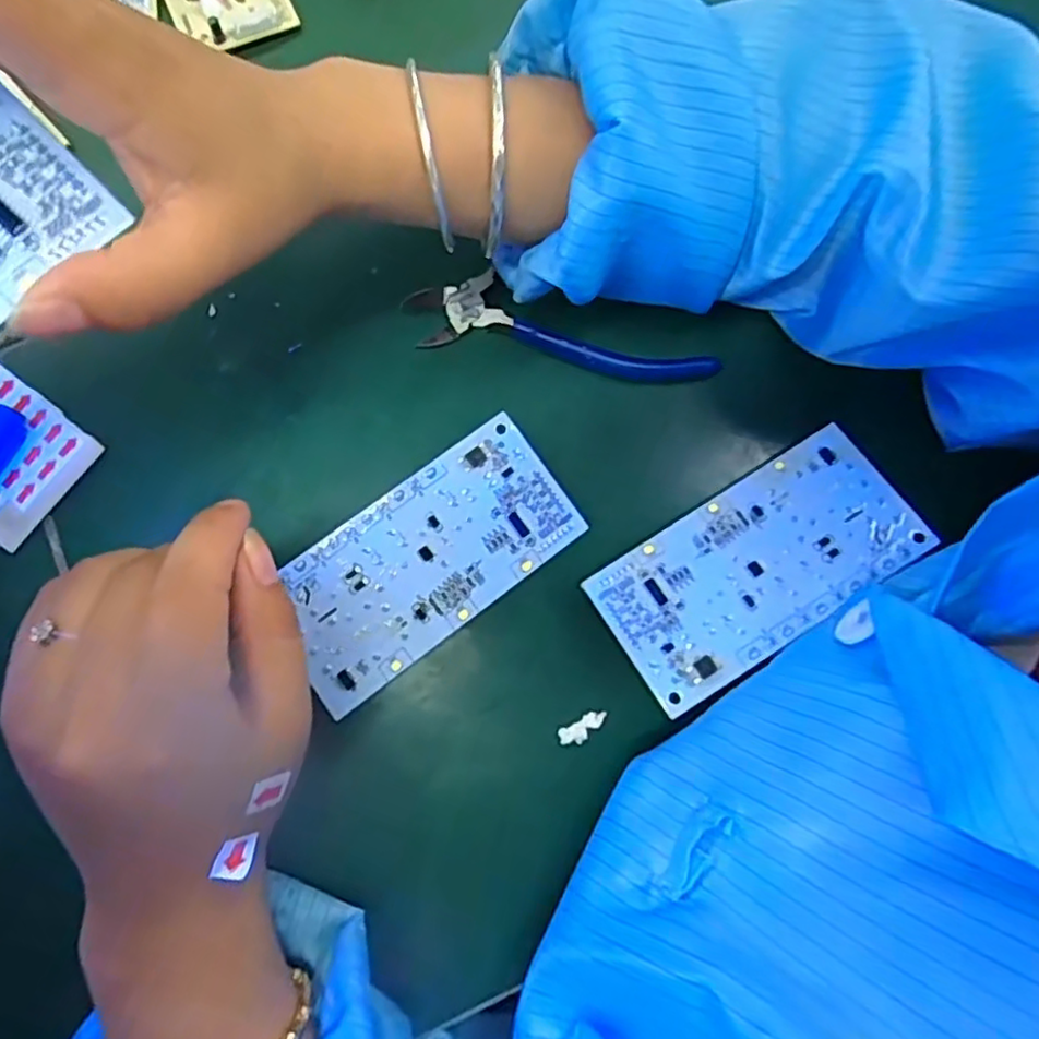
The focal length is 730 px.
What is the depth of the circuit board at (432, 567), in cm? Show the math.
Edges: (309, 680), (565, 492)
Physical size: about 11.7 cm
Size in the image = sqrt((565 - 309)^2 + (680 - 492)^2) = 318 px
Distance = focal length * physical size / size in the image = 730 * 11.7 / 318 = 26.9 cm
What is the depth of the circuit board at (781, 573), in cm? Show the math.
Edges: (625, 654), (886, 480)
Physical size: about 11.4 cm
Size in the image = sqrt((886 - 625)^2 + (654 - 480)^2) = 314 px
Distance = focal length * physical size / size in the image = 730 * 11.4 / 314 = 26.5 cm
